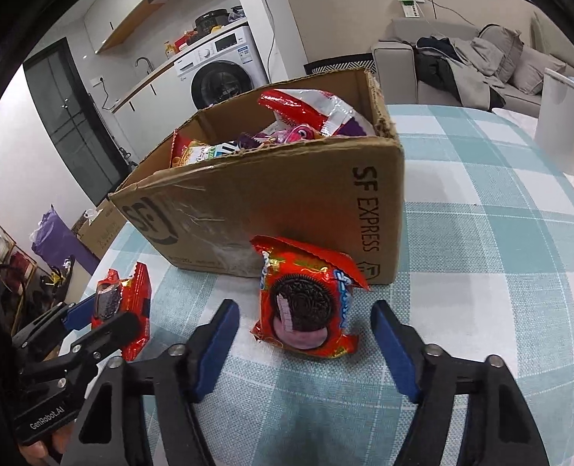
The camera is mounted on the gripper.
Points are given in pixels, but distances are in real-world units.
(1) The point at (286, 50) and the point at (397, 159): distance?
Solution: 168.3 cm
(2) The point at (279, 369) and the point at (419, 354): distance?
Solution: 9.4 cm
(3) The point at (302, 281) and the point at (247, 170): distance?
Solution: 5.4 cm
(4) Work out how far the point at (200, 72) is from the camera's viewpoint.
Solution: 128.5 cm
(5) How far does the point at (279, 369) lie from the point of view of this shot?
Solution: 13.0 cm
(6) Let me know the depth of the point at (419, 354).
Solution: 6.6 cm
(7) the depth at the point at (286, 50)?
Solution: 122.9 cm
(8) How far does the camera sit from the point at (302, 281)?
Solution: 10.3 cm
